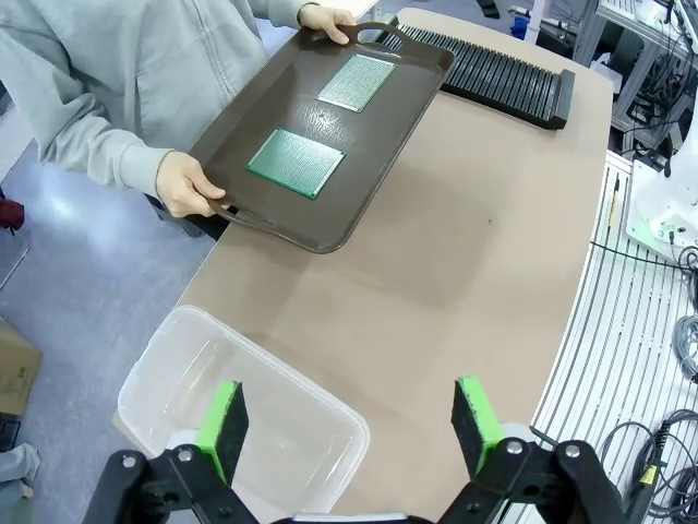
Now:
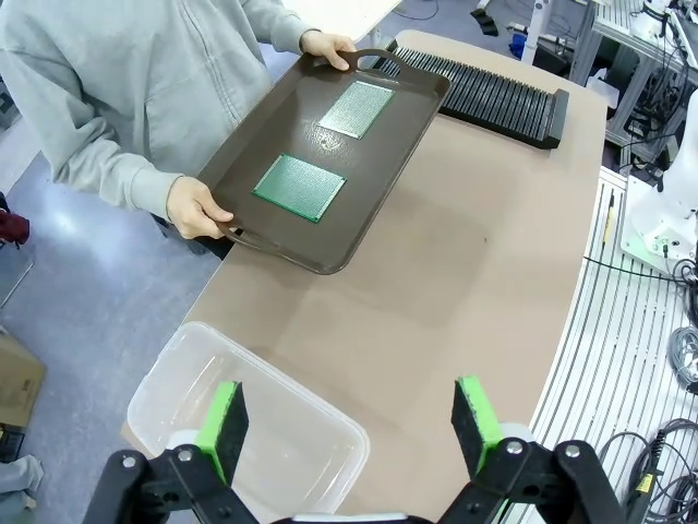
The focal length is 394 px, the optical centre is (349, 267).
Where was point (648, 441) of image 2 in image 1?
[652, 432]
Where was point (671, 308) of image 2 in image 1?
[676, 296]
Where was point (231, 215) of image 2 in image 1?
[223, 192]
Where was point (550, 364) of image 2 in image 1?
[556, 350]
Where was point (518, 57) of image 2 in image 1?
[521, 39]
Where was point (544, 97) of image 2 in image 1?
[550, 77]
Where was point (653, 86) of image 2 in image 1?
[657, 73]
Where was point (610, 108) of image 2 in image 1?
[614, 92]
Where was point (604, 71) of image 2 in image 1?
[608, 56]
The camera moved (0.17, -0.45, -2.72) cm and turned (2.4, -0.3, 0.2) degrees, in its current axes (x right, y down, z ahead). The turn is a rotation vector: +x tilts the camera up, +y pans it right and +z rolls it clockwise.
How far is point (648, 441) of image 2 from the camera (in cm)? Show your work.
Same point in image 1: (652, 432)
Lens distortion: too large to triangulate
Depth by eye ≈ 59.7 cm
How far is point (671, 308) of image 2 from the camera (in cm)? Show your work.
Same point in image 1: (676, 296)
Lens distortion: too large to triangulate
Depth by eye ≈ 70.5 cm
